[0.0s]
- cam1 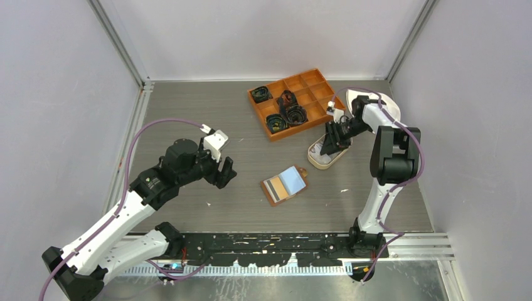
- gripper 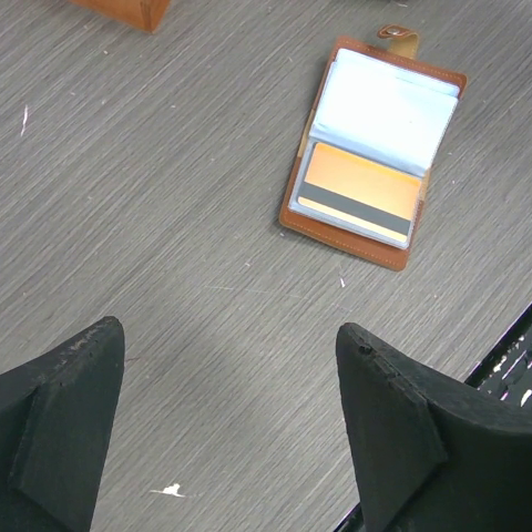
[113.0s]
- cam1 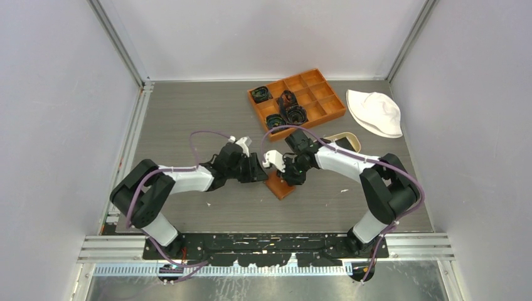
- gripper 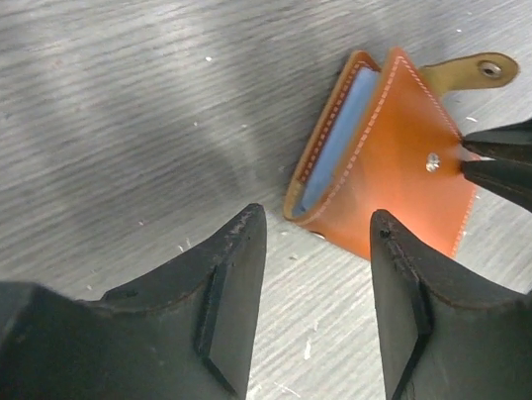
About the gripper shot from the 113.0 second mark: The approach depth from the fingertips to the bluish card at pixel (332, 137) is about 3 cm.
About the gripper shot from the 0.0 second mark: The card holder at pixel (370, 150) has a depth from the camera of 36 cm.
